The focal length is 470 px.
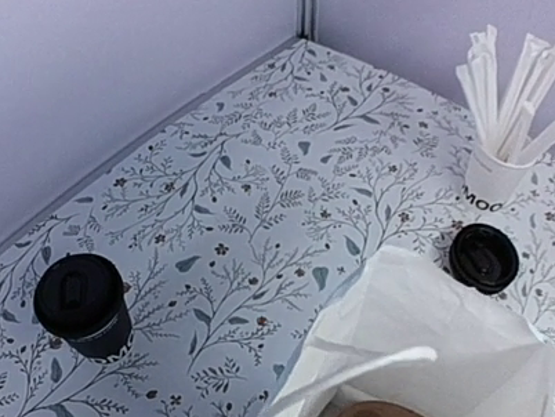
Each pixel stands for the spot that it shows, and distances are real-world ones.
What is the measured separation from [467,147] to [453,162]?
5.1cm

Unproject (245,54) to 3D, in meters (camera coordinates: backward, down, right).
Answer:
(-0.856, -0.290, -0.057)

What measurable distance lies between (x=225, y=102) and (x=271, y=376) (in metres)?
0.47

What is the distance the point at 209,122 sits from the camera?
0.73m

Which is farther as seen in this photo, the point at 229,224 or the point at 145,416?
the point at 229,224

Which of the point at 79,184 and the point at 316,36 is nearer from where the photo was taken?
the point at 79,184

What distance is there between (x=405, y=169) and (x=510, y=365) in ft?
1.47

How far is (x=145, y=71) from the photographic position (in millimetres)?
676

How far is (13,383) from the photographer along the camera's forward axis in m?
0.44

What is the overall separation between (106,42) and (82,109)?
102mm

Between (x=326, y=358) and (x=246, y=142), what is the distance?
1.661ft

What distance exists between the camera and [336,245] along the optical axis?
1.900 ft

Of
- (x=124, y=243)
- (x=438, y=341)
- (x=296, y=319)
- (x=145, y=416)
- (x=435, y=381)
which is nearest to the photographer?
(x=438, y=341)

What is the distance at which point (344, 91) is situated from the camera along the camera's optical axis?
0.80 meters

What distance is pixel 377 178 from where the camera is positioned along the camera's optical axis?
25.88 inches

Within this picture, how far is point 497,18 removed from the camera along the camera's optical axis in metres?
0.69

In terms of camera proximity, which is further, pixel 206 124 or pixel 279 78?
pixel 279 78

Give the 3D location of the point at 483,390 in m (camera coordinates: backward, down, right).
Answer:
(-0.287, 0.121, 0.145)

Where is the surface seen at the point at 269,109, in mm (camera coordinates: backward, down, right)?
(-756, -161, -11)

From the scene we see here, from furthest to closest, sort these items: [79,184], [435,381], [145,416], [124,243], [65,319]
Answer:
[79,184] → [124,243] → [145,416] → [65,319] → [435,381]

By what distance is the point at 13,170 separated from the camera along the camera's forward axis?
557 millimetres

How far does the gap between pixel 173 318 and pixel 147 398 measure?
9.8cm

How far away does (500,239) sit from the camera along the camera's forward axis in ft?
1.79
